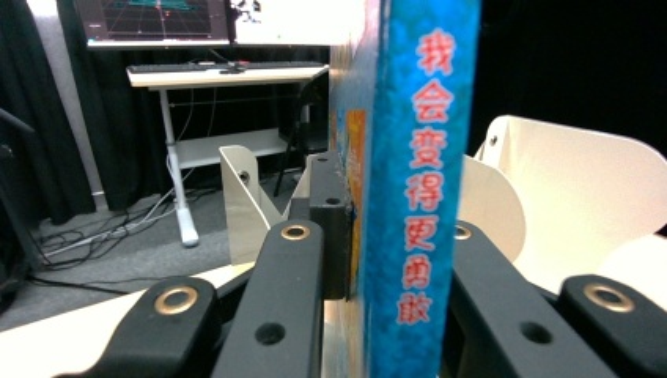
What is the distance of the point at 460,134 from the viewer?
0.048 metres

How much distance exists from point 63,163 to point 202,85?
852 mm

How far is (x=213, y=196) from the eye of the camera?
2.007m

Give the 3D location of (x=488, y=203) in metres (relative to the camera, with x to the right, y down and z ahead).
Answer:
(0.116, 0.011, 0.256)

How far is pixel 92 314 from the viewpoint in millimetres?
315

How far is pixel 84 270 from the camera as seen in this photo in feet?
4.488

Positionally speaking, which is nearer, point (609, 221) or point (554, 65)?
point (609, 221)

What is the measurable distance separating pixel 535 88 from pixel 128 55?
5.370ft

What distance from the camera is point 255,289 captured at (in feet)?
0.200

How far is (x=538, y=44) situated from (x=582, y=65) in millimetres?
154

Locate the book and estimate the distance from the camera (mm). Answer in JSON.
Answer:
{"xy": [412, 189], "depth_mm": 50}

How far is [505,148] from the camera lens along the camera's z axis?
32.5 centimetres

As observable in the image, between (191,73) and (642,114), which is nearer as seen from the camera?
(642,114)

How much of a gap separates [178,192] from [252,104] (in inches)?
24.60

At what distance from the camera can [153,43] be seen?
1467 millimetres

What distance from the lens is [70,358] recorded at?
0.271 meters

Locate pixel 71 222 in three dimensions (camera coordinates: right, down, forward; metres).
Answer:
(-1.301, 0.166, 1.680)

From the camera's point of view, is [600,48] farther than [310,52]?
No
